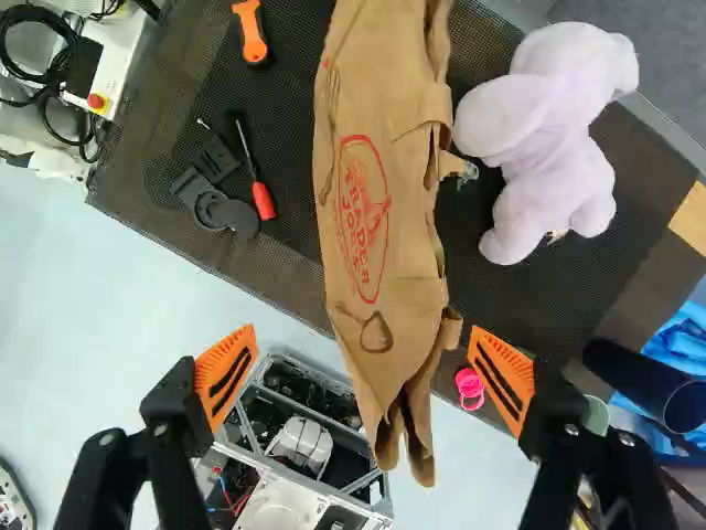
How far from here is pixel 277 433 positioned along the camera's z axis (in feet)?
2.67

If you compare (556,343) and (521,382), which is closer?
(521,382)

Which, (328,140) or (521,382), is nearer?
(521,382)

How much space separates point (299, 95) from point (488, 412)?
0.70 meters

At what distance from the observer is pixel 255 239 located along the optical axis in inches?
19.08

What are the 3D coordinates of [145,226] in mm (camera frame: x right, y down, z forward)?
(-405, -91, 483)

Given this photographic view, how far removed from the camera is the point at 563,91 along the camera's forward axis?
0.28 m

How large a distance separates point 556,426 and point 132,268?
1.52 meters

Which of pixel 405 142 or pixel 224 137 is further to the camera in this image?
pixel 224 137

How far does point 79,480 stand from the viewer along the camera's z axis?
8.4 centimetres

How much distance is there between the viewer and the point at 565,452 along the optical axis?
95mm

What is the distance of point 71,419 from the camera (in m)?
1.27

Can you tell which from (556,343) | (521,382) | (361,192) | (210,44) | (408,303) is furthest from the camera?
(556,343)

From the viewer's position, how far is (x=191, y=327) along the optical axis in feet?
3.93

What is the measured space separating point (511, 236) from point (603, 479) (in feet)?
1.20

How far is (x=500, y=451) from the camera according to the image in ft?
4.28

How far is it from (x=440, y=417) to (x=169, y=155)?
1.41m

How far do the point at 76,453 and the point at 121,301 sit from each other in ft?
2.98

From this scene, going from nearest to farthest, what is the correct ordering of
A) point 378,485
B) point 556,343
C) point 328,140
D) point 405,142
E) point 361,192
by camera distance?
point 405,142 → point 361,192 → point 328,140 → point 556,343 → point 378,485

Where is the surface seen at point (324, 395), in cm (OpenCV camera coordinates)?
(-16.1, 50.0, 109.5)

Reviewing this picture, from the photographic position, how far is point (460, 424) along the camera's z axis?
4.196 ft

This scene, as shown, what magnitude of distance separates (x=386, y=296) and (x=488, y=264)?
13.14 inches

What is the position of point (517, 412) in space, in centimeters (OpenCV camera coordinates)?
(7.3, 6.4, 12.3)
